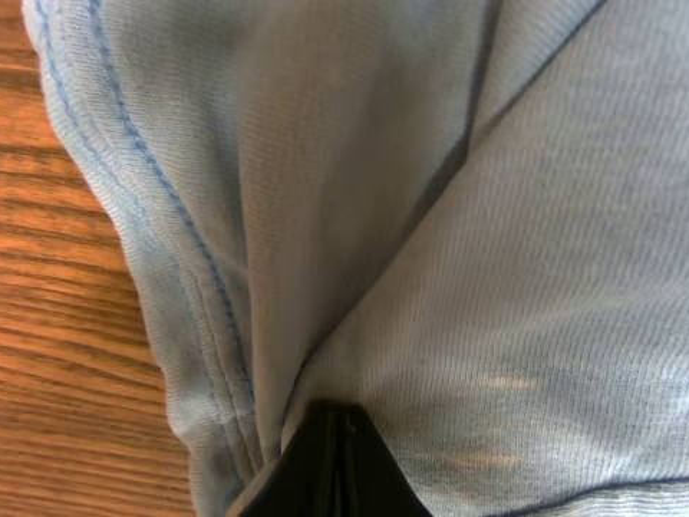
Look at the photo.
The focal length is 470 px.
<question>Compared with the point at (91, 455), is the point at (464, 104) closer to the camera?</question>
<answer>Yes</answer>
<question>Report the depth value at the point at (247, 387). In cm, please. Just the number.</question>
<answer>9.8</answer>
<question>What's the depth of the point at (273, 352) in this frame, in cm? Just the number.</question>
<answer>9.3</answer>
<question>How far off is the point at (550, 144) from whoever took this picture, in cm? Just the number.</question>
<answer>7.7</answer>
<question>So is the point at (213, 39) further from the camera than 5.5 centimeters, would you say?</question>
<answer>Yes</answer>
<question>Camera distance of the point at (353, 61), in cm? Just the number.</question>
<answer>7.5</answer>
